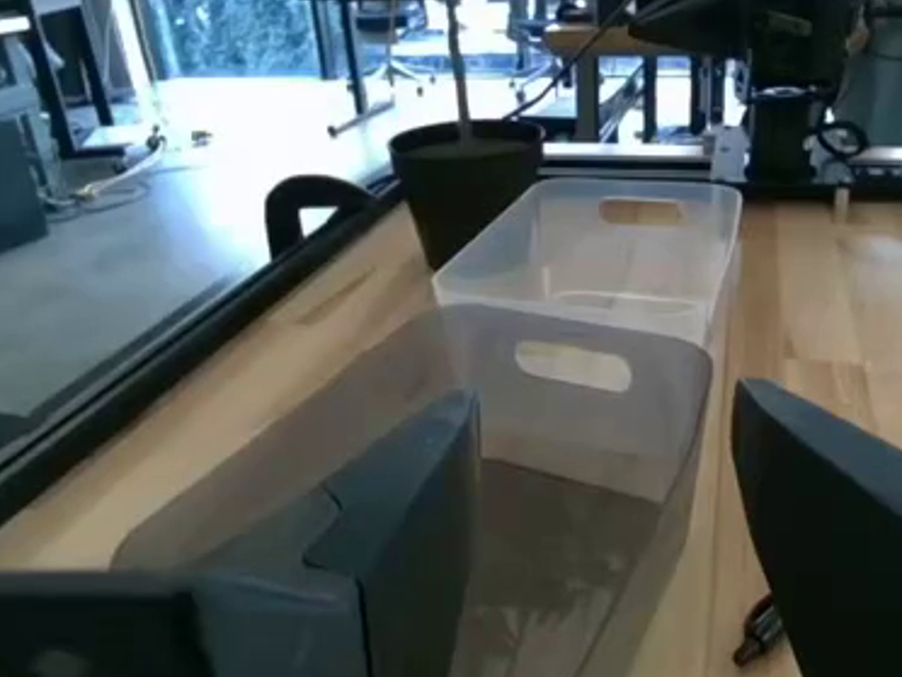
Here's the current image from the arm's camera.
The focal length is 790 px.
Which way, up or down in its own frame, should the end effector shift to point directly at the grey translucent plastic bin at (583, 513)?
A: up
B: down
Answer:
B
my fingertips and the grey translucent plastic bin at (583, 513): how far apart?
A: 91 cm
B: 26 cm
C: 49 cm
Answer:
B
